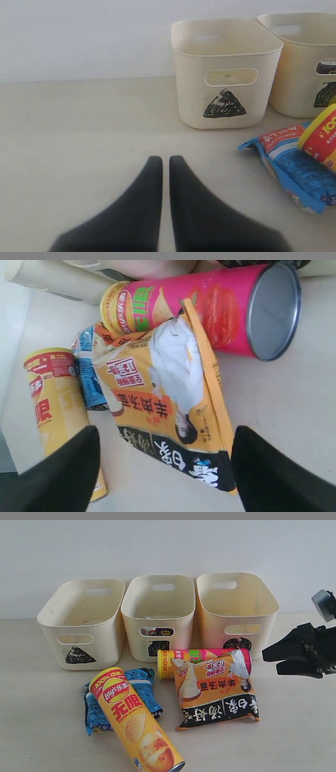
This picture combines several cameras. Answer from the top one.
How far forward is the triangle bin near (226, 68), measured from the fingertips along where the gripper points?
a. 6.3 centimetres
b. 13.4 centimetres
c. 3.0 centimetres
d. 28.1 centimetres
d
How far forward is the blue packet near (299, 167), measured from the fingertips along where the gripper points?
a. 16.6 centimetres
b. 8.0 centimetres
a
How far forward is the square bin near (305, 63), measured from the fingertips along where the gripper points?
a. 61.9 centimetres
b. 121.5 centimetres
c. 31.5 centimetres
c
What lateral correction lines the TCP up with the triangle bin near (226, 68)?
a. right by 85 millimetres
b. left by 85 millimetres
a
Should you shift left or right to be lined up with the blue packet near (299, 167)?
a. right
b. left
a
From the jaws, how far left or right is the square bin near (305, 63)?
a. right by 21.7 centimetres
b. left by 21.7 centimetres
a
